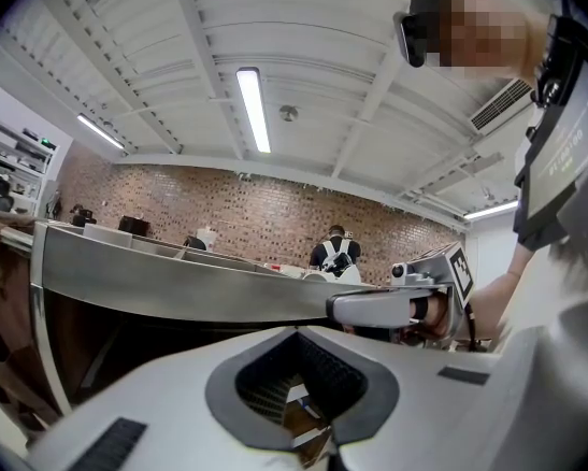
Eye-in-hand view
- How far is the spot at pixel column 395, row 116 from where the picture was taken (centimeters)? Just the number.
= 142.6
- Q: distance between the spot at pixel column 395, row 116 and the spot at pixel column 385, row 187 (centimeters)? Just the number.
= 149.0
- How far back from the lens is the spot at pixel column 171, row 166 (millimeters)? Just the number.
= 2484
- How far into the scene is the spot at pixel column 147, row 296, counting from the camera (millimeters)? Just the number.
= 143
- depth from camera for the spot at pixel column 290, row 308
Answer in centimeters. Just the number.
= 26.6
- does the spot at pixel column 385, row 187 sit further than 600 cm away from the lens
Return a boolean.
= false
